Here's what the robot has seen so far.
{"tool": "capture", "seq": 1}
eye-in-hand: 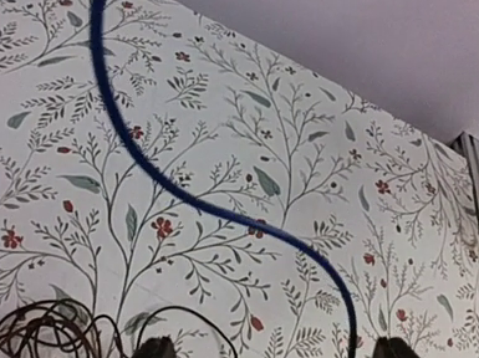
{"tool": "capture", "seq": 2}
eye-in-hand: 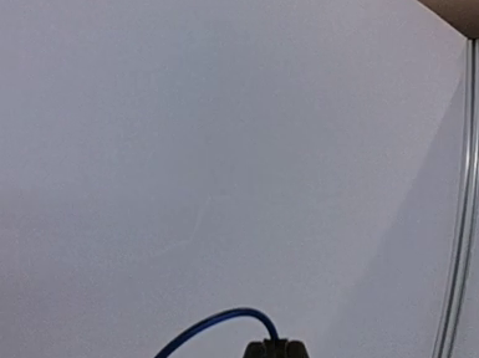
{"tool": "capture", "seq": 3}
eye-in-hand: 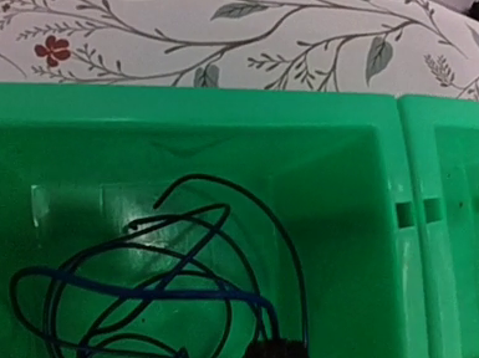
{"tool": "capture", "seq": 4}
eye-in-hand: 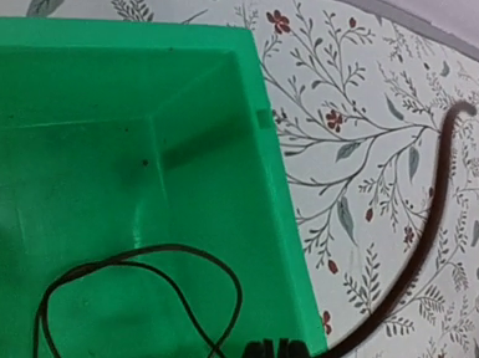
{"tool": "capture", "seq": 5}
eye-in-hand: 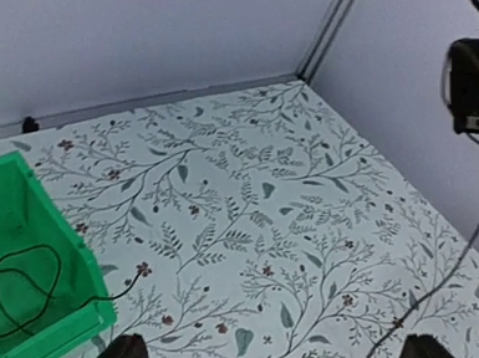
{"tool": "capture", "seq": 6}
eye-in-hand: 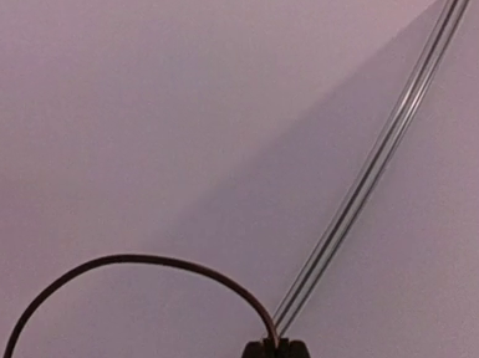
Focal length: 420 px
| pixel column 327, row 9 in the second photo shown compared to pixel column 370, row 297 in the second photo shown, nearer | Pixel column 327, row 9 in the second photo shown |
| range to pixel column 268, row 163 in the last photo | 550 millimetres |
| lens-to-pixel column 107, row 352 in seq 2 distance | 377 millimetres |
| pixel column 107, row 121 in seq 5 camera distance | 560 millimetres |
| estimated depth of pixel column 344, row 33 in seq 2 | 507 millimetres |
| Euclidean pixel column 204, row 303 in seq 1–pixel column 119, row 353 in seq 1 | 68 millimetres |
